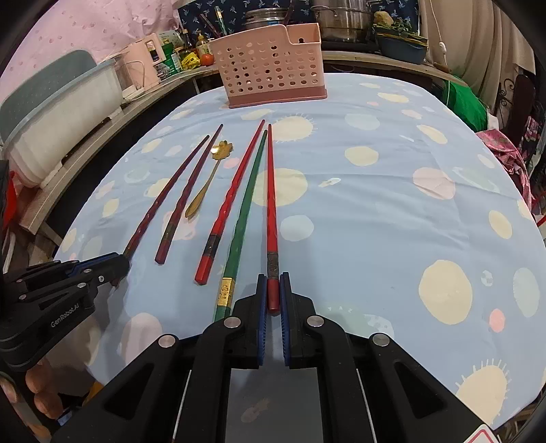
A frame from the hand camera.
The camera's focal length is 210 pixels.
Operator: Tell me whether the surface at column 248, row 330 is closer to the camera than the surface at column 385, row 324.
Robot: Yes.
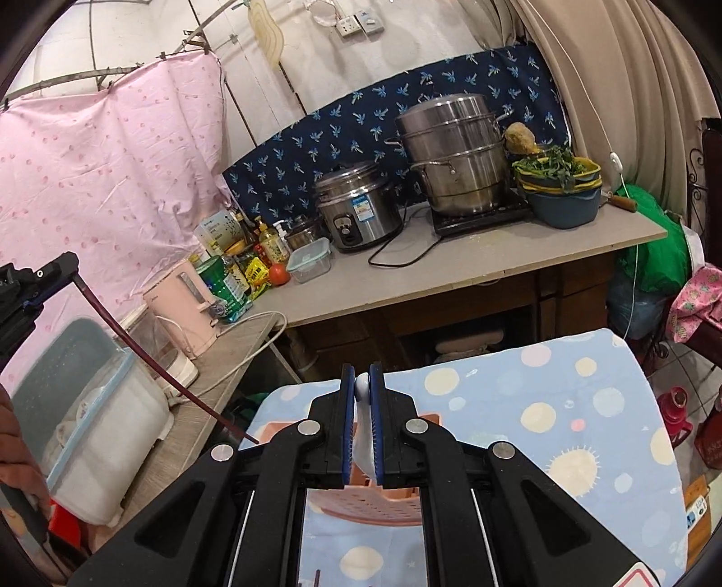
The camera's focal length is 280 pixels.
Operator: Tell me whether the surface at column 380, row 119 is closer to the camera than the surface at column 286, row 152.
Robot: Yes.
